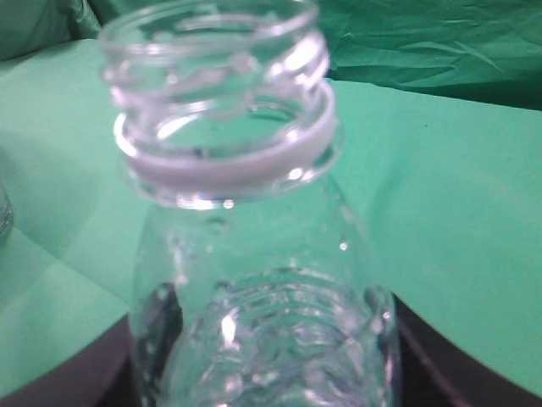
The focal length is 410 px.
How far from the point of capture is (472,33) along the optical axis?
41.4 cm

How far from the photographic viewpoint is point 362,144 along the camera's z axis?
37.5cm

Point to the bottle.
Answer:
(245, 161)

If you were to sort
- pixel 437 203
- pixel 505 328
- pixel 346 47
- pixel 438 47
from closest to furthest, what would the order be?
1. pixel 505 328
2. pixel 437 203
3. pixel 438 47
4. pixel 346 47

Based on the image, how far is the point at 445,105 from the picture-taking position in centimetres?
41.3

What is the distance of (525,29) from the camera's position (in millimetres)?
383

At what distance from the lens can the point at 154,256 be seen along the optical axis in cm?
28.6

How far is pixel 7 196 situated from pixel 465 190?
14.58 inches

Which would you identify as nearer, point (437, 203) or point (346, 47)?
point (437, 203)

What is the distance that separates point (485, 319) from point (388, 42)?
13.58 inches

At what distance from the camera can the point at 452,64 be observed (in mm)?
436

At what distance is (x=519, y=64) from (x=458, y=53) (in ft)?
0.191

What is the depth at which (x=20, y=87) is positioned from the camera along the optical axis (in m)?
0.622

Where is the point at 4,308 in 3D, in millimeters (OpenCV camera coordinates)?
(-166, 74, 259)

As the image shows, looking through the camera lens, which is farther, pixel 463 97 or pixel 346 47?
pixel 346 47

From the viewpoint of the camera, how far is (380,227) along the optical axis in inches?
11.12

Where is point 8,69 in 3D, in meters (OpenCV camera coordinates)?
(-0.446, -0.202, 0.708)

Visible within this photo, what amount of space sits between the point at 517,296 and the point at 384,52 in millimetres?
333
